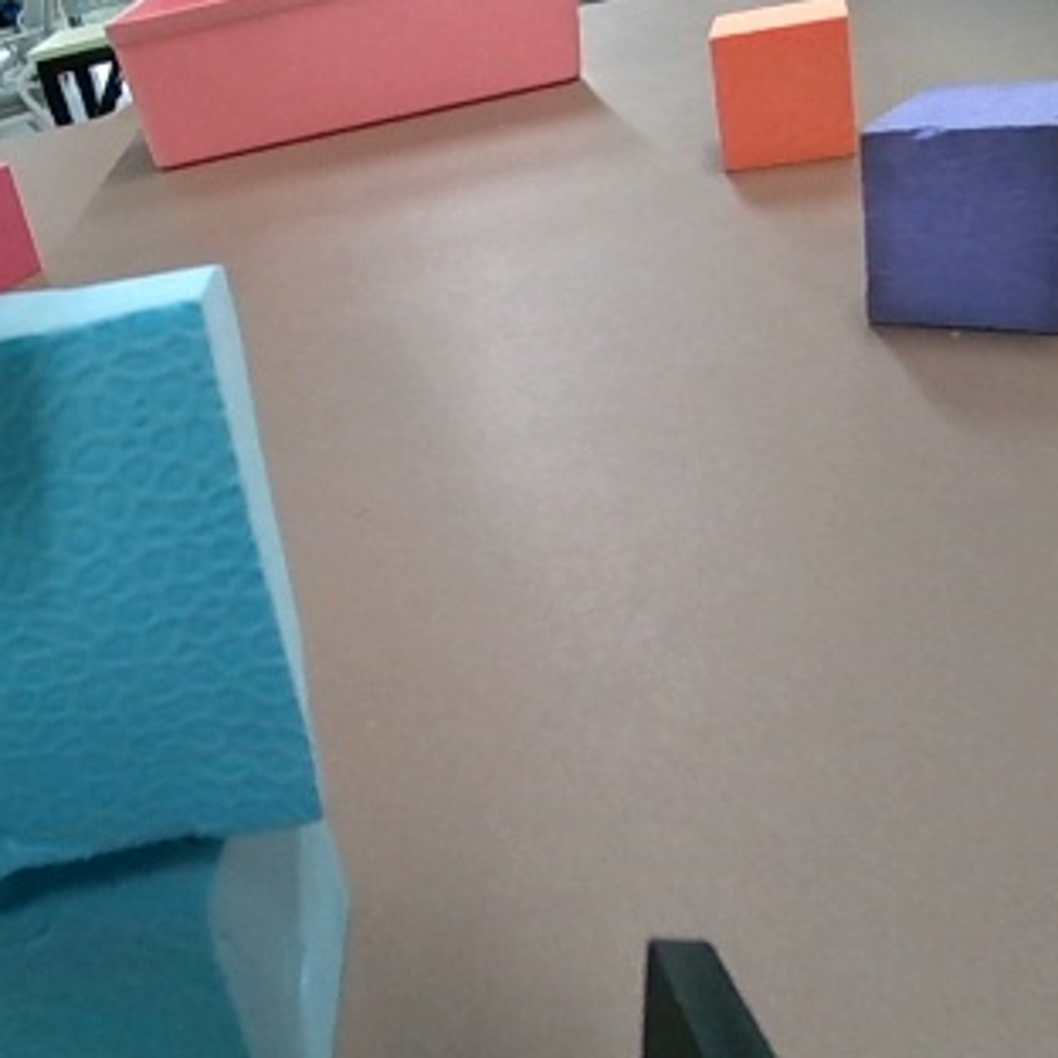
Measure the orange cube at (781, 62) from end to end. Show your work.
Actual span ≈ 7.1 cm
Edge pixels: (775, 6), (794, 161)
Span in pixels = √((794 − 775)² + (161 − 6)²) = 156 px
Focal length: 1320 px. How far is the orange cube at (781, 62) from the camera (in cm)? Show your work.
Depth = focal length × actual span / span in pixels = 1320 × 7.1 / 156 = 60.1 cm
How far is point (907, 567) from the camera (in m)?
0.294
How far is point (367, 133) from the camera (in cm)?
89.1
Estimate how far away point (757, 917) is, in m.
0.213
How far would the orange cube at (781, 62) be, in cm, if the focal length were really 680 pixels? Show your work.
Depth = focal length × actual span / span in pixels = 680 × 7.1 / 156 = 30.9 cm
